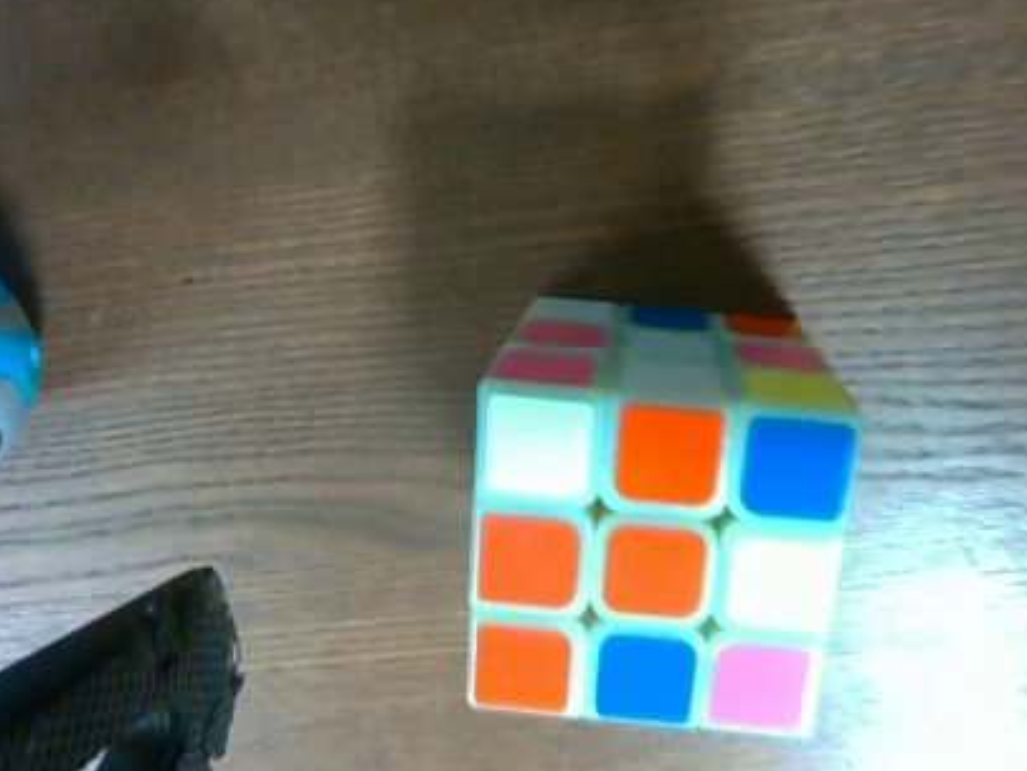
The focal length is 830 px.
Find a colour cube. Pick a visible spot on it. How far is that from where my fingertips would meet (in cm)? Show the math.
Where the fingertips would meet: pixel (629, 616), depth ≈ 9.5 cm
Colour cube: pixel (665, 414), depth ≈ 11.8 cm
Forward = object depth − fingertip depth = 11.8 − 9.5 = 2.3 cm
Right of the fingertips ≈ 0.5 cm
Down from the fingertips ≈ -2.0 cm
Distance = √(forward² + right² + down²) = √(2.3² + 0.5² + (-2.0)²) = 3.1 cm
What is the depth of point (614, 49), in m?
0.161
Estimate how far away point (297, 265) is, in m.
0.174
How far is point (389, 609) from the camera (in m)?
0.193
